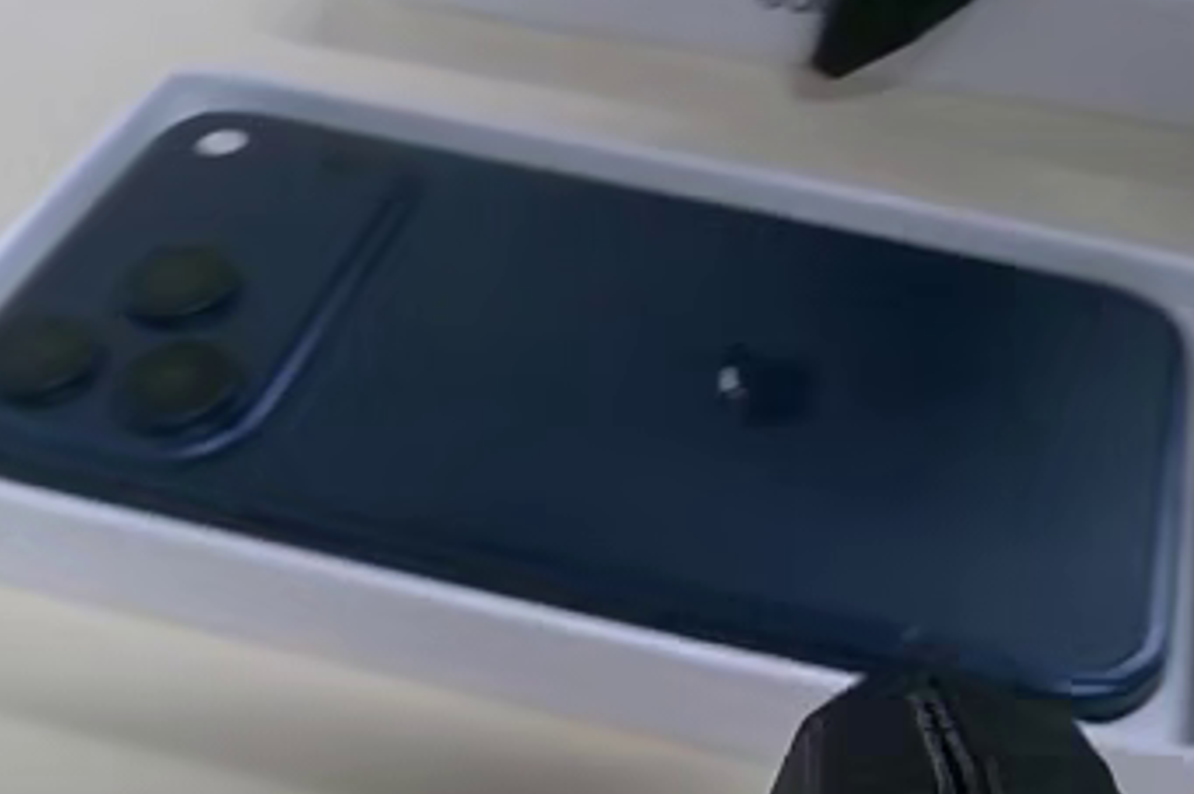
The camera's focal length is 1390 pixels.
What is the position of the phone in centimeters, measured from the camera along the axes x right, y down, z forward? (-1.1, -2.2, 17.8)
